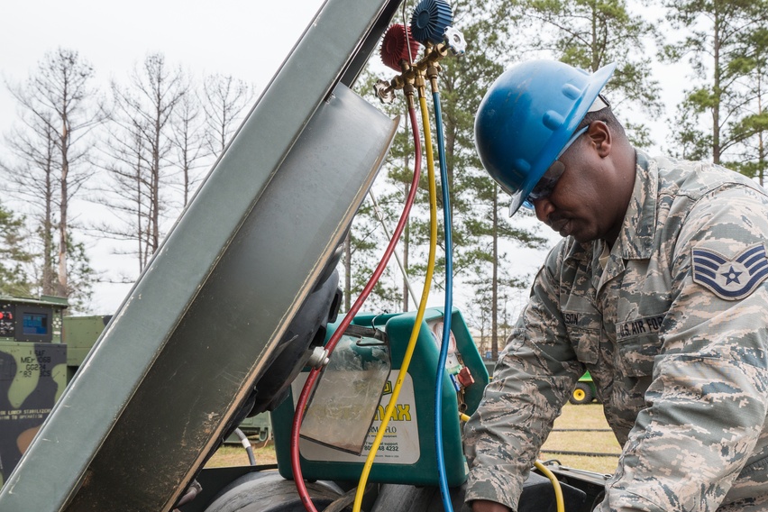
**Question:** Looking at this photo, what's the depth of the yellow hose near <387, 420> in centimeters?
**Answer:** 151

**Question:** Which would the camera see as farther away: the camouflage sleeve near <692, 395> or the dark sunglasses near <553, 173>?
**Answer:** dark sunglasses

**Question:** Find the real distance, not the image one, between the red hose near <313, 381> and the camouflage sleeve near <692, 395>. Measure in centimeters.
**Answer:** 51

**Question:** Depth check: which is nearer the camera, the blue hard hat or the point at <136, 329>?
**Answer:** point at <136, 329>

**Question:** So is the red hose near <313, 381> further from the camera than 60 cm, would you say?
**Answer:** yes

